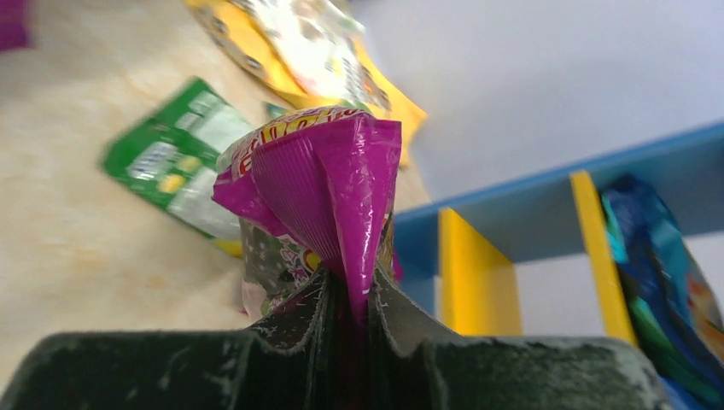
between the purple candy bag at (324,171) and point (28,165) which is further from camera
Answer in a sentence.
Between the purple candy bag at (324,171) and point (28,165), the one lying at greater depth is point (28,165).
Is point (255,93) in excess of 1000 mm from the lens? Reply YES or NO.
NO
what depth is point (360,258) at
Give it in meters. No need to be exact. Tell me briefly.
The z-distance from the camera to point (360,258) is 0.11 m.
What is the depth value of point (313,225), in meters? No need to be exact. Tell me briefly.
The distance from the camera to point (313,225) is 0.12 m.
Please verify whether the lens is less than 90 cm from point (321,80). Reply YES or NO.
YES
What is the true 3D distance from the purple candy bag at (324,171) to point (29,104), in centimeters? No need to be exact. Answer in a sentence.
The estimated distance from point (29,104) to the purple candy bag at (324,171) is 26 cm.
